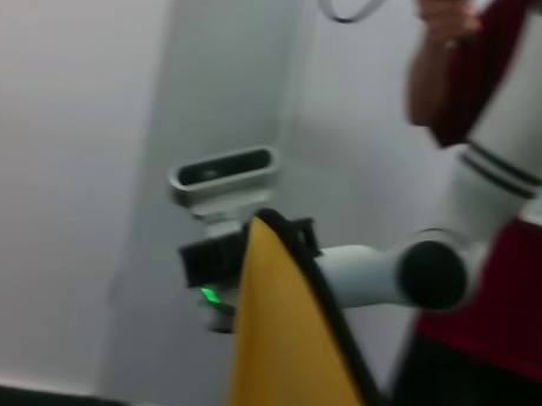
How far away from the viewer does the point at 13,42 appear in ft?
2.708

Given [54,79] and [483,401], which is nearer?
[54,79]

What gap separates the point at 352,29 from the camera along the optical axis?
1055 mm

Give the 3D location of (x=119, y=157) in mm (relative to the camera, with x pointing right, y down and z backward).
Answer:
(-191, -57, -892)

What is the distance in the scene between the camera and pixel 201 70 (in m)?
0.910

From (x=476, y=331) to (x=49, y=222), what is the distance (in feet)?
2.073

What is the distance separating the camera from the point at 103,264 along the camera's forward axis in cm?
91.0

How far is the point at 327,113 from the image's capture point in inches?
41.89

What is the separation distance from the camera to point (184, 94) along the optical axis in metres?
0.908

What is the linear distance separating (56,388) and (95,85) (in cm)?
39.0

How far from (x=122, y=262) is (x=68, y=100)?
216 mm

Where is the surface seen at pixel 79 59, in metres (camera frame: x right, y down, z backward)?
(-0.230, -0.173, -0.853)

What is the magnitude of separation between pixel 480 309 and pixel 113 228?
555 millimetres

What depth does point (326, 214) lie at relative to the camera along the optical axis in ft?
3.593

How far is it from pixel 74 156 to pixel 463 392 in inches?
26.09

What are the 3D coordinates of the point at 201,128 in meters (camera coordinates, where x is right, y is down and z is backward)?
(-0.091, -0.097, -0.923)

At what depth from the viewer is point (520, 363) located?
1.061m

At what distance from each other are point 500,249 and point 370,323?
380mm

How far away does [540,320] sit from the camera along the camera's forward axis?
1.053 m
